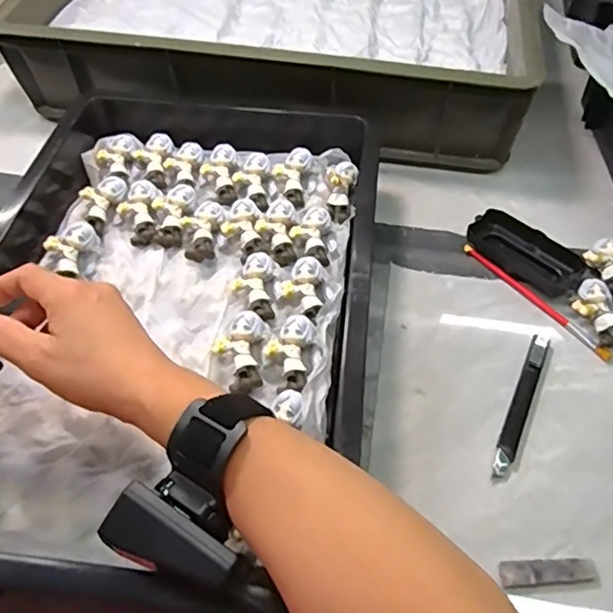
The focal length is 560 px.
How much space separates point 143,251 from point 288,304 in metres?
0.141

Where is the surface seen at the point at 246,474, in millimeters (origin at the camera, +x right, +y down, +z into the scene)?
(-28, 79, 271)

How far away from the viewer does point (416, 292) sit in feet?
1.647

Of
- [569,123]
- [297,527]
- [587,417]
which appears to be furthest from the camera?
[569,123]

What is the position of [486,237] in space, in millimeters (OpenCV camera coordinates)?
(173, -67, 525)

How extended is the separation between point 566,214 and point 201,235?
367 millimetres

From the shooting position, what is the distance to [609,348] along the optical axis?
18.19 inches

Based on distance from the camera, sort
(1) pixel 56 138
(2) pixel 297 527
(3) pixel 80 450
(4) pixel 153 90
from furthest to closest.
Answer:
1. (4) pixel 153 90
2. (1) pixel 56 138
3. (3) pixel 80 450
4. (2) pixel 297 527

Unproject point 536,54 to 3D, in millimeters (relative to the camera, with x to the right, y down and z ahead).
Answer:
(228, -250, 531)

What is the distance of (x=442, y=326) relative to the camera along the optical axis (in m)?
0.479

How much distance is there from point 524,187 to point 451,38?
21.1 centimetres

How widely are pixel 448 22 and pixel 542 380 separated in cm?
45.5

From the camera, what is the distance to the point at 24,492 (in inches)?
14.97

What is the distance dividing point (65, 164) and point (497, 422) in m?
0.446

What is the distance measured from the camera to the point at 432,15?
26.01 inches

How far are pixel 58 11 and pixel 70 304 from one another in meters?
0.506

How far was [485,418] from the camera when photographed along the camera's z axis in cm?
43.1

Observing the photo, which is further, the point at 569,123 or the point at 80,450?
the point at 569,123

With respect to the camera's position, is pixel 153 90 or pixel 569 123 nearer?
pixel 153 90

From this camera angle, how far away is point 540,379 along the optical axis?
44.6cm

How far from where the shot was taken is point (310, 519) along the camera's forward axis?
0.868 ft

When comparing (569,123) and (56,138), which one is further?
(569,123)

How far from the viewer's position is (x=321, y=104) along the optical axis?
53.5 cm
